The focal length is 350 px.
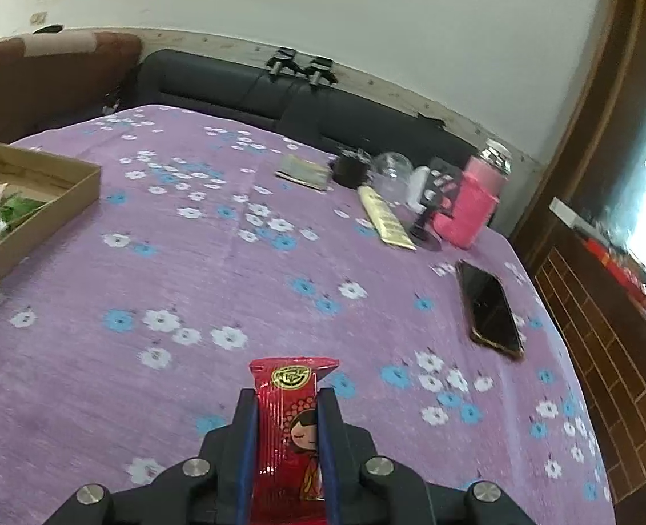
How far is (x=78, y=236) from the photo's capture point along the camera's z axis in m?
0.266

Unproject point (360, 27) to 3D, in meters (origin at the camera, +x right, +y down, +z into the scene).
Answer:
(0.208, -1.156, 1.433)

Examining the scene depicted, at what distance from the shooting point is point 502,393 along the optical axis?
0.286 metres

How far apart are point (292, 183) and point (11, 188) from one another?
0.394 m

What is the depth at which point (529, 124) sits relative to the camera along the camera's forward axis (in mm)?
1527

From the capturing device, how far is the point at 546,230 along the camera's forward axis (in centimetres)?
132.1

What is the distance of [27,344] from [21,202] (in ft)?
0.472

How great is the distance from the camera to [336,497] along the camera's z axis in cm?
6.6

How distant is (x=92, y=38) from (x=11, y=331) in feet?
5.540

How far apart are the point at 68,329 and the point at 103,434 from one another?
0.276 feet

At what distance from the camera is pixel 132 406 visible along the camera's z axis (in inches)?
6.50

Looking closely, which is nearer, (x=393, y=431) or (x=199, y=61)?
(x=393, y=431)

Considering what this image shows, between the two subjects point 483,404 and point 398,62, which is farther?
point 398,62

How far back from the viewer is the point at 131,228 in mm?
301

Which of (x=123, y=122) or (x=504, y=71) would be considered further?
(x=504, y=71)

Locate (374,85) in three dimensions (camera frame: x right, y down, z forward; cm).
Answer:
(27.0, -87.6, 156.6)

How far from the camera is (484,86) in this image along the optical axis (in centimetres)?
148.3

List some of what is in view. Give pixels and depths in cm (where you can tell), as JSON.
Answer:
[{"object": "box", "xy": [61, 189]}, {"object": "cartoon girl", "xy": [297, 434], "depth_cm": 10.0}]
